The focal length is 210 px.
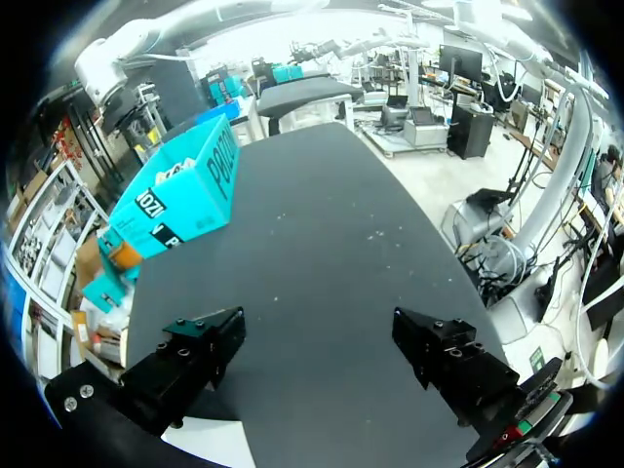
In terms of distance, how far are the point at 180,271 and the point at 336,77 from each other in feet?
16.619

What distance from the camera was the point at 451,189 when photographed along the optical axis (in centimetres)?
139.9

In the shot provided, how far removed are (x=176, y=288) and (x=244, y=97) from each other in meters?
1.909

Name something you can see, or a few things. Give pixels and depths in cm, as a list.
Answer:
- shoebox [179,190]: 31.6 cm

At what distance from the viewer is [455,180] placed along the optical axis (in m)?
1.458

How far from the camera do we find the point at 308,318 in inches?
10.63

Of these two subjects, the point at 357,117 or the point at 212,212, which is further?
the point at 357,117

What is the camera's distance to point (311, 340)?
250 mm

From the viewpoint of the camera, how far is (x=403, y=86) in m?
2.907

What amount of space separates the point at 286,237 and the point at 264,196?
143 mm

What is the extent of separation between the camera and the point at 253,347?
0.253m

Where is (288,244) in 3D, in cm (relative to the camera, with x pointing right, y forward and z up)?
(-5.2, 35.6, -0.8)

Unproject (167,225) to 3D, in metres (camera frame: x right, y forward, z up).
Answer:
(-0.326, 0.359, 0.031)

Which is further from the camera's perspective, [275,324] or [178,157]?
[178,157]

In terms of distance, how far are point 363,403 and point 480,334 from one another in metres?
0.187

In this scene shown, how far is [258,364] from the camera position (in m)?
0.237

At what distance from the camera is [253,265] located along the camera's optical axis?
339mm

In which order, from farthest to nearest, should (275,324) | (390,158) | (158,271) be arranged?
1. (390,158)
2. (158,271)
3. (275,324)
